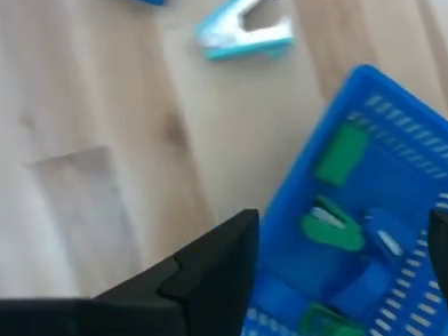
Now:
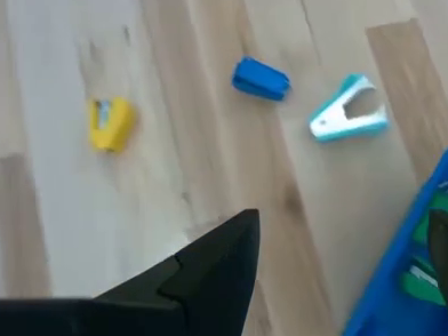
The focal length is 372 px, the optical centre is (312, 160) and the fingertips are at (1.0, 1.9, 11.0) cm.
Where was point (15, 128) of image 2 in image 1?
out of view
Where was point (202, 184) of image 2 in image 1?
[53, 108]
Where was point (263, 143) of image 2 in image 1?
[137, 58]
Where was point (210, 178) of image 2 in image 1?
[64, 101]
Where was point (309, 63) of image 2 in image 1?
out of view
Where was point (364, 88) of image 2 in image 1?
out of view
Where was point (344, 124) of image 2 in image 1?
[241, 37]
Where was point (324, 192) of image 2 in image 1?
[214, 120]
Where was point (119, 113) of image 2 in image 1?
out of view
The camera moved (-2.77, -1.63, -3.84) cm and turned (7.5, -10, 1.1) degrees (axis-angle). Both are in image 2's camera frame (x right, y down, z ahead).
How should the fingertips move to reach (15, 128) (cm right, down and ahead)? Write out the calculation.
In image 1: out of view, so can't triangulate
Estimated depth ~ 25.9 cm
Right of the camera ~ -21.0 cm
Down from the camera ~ -2.2 cm
From the fingertips = (right, down, depth) - fingertips = (-21.0, -2.2, 25.9) - (1.0, 1.9, 11.0) = (-22.0, -4.1, 14.9) cm
Would the fingertips close on that exact spot? no
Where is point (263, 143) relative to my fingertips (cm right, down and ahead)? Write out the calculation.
In image 1: (137, 58)
Lens distortion: small
Without the rotation = (137, 58) rotated by (-7.5, 10, -1.1) degrees = (213, 116)
Shift in x = 213 - 263 = -50 px
Pixels from centre = 213 - 312 = -99 px
Depth = (focal length * move right - pixels from centre * move ahead) / shift = (372 * (-2.77) - (-99) * (-3.84)) / (-50) = (-1030.44 - 380.16) / (-50) = -1410.6 / (-50) = 28.2 cm
Right of the camera = (x - centre x) * depth / focal length = (263 - 312) * 28.2 / 372 = -3.7 cm
Down from the camera = (y - centre y) * depth / focal length = (143 - 160) * 28.2 / 372 = -1.3 cm
From the fingertips = (right, down, depth) - fingertips = (-3.7, -1.3, 28.2) - (1.0, 1.9, 11.0) = (-4.7, -3.2, 17.2) cm
Would the fingertips close on that exact spot? no
